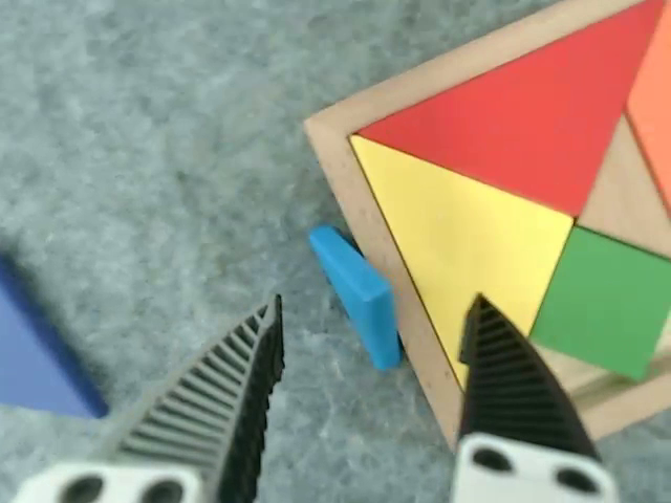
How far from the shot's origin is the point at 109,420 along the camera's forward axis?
0.444ft

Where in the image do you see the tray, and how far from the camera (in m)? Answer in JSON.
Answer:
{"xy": [362, 209], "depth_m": 0.126}

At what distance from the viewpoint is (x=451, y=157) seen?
126 millimetres

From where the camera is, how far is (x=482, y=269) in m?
0.13

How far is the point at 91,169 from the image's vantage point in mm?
134

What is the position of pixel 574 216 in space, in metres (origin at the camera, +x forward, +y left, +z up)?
(0.129, -0.067, 0.008)

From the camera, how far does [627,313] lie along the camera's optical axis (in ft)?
0.43

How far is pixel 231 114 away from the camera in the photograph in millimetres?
134

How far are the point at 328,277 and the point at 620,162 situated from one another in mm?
85

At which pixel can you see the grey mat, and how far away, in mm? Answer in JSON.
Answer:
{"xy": [158, 158], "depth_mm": 134}

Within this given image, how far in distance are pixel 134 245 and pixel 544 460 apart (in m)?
0.11

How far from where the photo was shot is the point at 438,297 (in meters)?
0.13

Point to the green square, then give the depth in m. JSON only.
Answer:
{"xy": [603, 304], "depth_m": 0.130}

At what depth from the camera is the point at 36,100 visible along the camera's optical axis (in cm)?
13.4

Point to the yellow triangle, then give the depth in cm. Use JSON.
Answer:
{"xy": [461, 242], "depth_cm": 12.8}

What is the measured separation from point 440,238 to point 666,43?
8.1 centimetres

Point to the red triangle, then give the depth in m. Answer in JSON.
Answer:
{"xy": [515, 125], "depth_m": 0.127}

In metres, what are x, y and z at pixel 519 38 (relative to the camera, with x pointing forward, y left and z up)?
(0.126, -0.051, 0.054)

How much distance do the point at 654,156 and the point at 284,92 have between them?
102 millimetres
